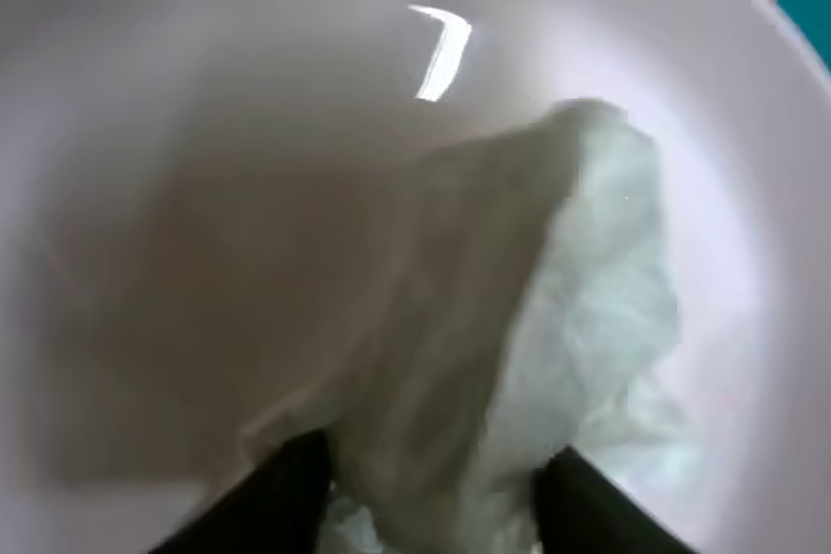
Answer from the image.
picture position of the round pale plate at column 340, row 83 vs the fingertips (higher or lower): higher
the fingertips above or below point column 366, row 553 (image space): above
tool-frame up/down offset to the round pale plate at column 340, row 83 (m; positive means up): +0.065
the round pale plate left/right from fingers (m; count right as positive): -0.014
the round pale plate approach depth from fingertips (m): 0.017
